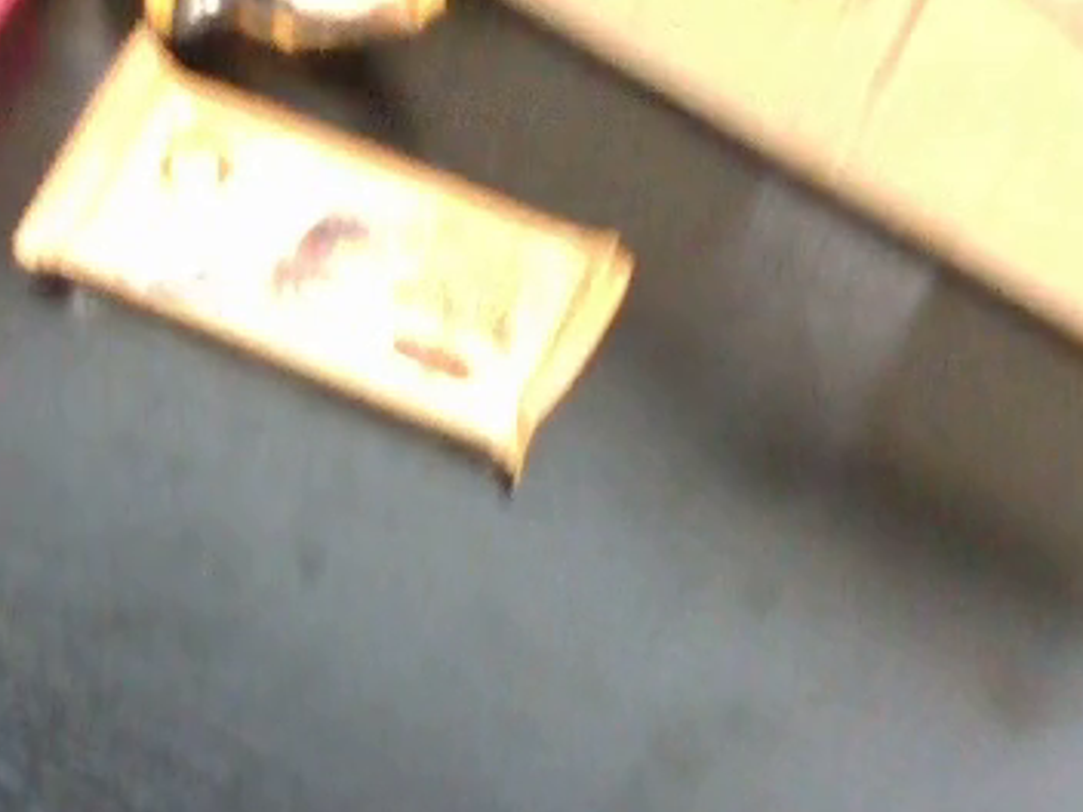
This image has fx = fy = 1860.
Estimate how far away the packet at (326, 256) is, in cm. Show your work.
Physical span ≈ 14.0 cm
Opposite edges: (69, 143), (578, 368)
Apparent span = √((578 - 69)² + (368 - 143)²) = 557 px
Distance = focal length · physical span / apparent span = 1860 · 14.0 / 557 = 46.8 cm
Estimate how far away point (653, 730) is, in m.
0.436
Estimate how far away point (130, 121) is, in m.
0.473
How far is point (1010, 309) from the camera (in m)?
0.481
